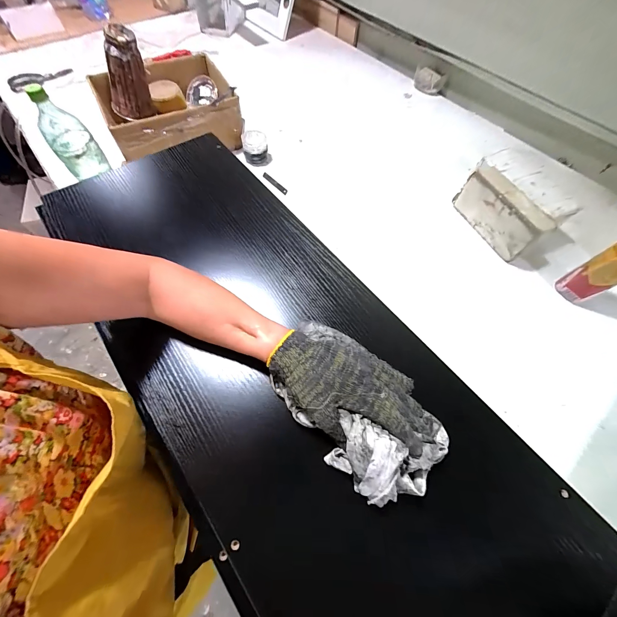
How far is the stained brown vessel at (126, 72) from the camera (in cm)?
62.4
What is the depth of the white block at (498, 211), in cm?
63.5
